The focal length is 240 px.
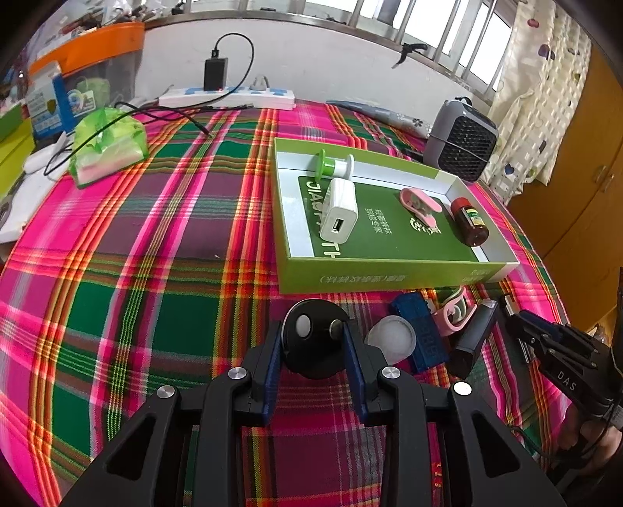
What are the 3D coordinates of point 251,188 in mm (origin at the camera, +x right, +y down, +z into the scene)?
(-52, -68, 200)

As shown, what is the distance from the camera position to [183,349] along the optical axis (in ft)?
0.361

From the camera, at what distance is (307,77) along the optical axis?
471 millimetres

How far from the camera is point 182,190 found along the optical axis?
18.3 cm

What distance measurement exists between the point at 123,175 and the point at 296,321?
0.234m

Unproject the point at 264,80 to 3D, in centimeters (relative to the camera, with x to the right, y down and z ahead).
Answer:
(-9.0, -36.0, 36.0)

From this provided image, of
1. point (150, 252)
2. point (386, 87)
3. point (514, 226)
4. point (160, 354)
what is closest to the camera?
point (160, 354)

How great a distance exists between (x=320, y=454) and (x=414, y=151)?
1.377 ft

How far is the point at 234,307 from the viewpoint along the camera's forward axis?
0.132 metres

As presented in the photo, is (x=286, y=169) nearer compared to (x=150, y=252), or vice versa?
(x=150, y=252)

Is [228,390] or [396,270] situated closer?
[228,390]

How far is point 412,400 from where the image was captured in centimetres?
6.1

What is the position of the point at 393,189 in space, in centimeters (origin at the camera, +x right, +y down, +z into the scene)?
(9.3, -8.5, 24.9)

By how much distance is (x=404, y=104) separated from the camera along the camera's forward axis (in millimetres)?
556

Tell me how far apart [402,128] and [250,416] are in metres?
0.549

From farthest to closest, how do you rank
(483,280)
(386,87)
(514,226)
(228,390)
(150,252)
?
(386,87) → (514,226) → (483,280) → (150,252) → (228,390)

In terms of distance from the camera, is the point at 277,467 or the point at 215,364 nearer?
the point at 277,467

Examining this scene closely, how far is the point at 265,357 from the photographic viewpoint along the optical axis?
0.284 ft

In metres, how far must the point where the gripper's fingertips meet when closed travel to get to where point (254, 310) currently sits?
0.033

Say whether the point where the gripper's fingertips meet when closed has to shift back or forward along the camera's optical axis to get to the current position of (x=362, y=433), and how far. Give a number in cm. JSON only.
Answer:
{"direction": "back", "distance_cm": 2.8}

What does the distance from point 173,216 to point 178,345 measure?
10.3 cm

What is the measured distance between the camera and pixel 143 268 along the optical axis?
13.1 centimetres

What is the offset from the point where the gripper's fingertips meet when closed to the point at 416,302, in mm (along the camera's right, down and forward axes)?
(69, -10, 14)

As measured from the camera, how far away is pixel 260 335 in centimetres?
12.5

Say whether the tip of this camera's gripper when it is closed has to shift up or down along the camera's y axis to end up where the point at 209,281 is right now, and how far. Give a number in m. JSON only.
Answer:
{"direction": "up", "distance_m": 0.025}

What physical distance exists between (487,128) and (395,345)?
1.147ft
